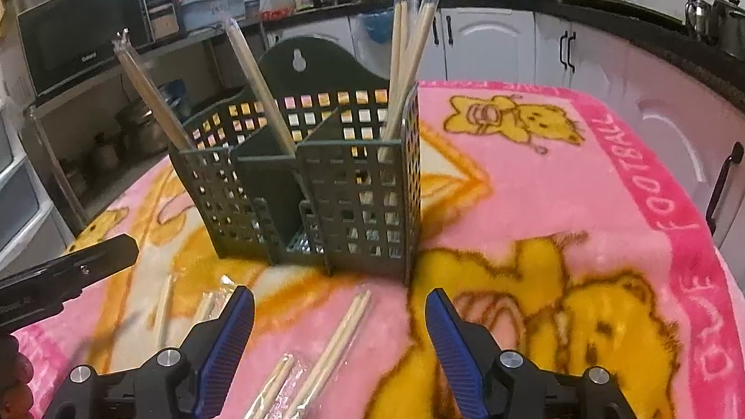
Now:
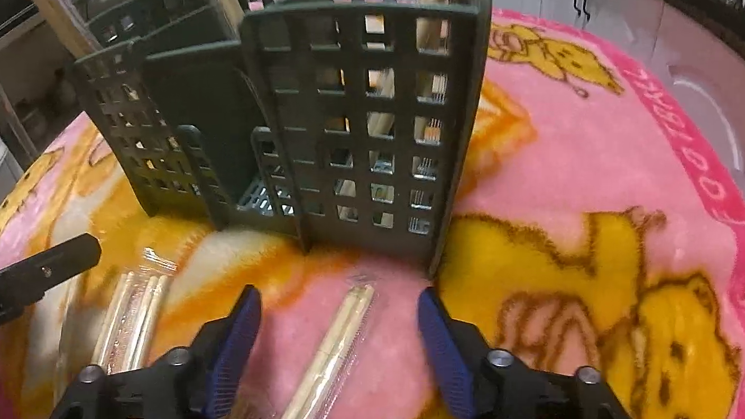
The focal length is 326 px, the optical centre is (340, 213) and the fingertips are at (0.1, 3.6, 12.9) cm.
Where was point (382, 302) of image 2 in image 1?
[376, 300]
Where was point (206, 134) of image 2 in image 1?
[269, 203]
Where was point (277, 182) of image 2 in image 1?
[313, 232]
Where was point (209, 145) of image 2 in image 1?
[271, 210]
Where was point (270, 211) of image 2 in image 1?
[308, 251]
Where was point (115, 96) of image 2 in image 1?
[208, 177]
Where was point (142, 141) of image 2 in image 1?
[224, 206]
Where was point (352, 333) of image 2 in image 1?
[357, 318]
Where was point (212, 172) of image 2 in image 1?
[273, 227]
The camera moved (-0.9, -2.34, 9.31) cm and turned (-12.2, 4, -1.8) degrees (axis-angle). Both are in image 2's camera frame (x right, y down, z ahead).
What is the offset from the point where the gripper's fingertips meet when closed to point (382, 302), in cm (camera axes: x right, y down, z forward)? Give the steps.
Same point in image 1: (376, 300)
Lens distortion: small
Corrected for the turn = (376, 300) rotated by (12.2, -4, 1.8) degrees = (351, 229)
Disparity in y = 229 - 302 = -73 px
Pixels from centre = 229 - 213 = 16 px
Depth = (focal length * move down - pixels from centre * move ahead) / disparity = (326 * (-2.34) - 16 * 9.31) / (-73) = (-762.84 - 148.96) / (-73) = -911.8 / (-73) = 12.5 cm
Right of the camera ≈ 1.7 cm
Down from the camera ≈ 3.6 cm
Offset = (right, down, depth) - fingertips = (1.7, 3.6, 12.5) - (0.1, 3.6, 12.9) = (1.6, 0.0, -0.4) cm
Is that point where the fingertips would close? yes
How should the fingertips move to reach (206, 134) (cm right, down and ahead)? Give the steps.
Same point in image 1: (269, 203)
Lens distortion: too large to triangulate
Depth by eye ≈ 12.2 cm
Right of the camera ≈ -5.5 cm
Down from the camera ≈ -3.2 cm
Offset = (right, down, depth) - fingertips = (-5.5, -3.2, 12.2) - (0.1, 3.6, 12.9) = (-5.6, -6.8, -0.7) cm
Is that point where the fingertips would close? no
